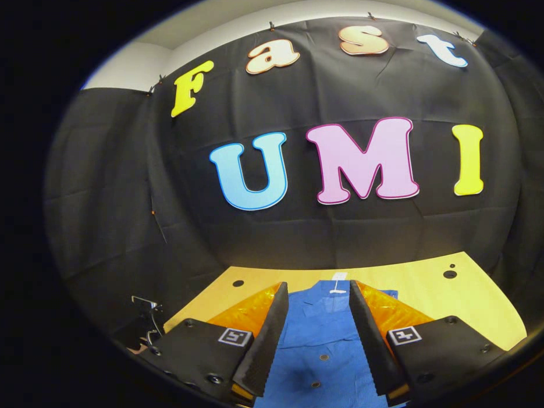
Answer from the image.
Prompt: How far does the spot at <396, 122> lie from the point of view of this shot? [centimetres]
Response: 45.0 cm.

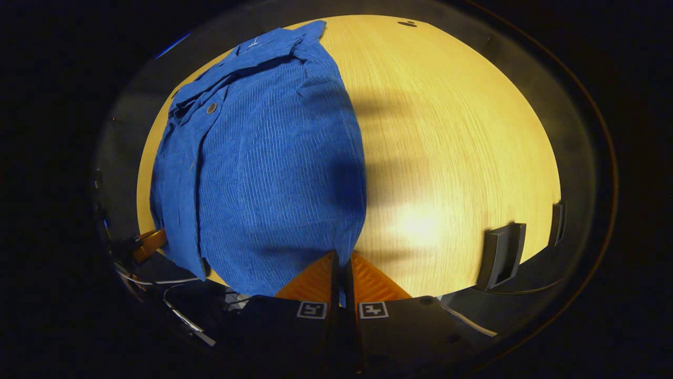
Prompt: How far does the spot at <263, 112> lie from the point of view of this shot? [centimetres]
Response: 14.9 cm.

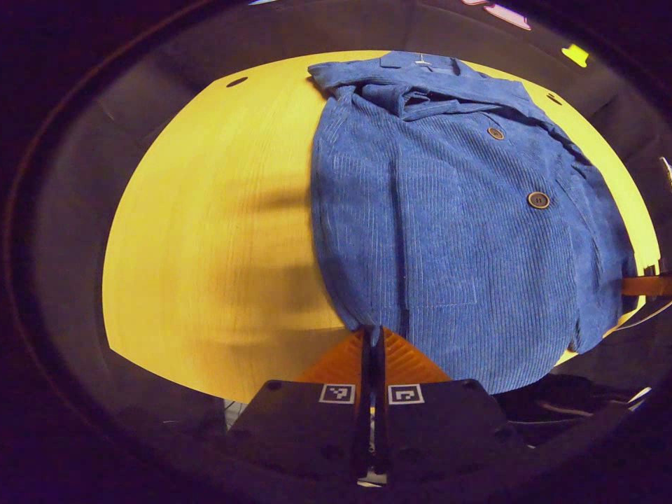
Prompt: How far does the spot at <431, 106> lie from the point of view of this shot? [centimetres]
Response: 19.0 cm.

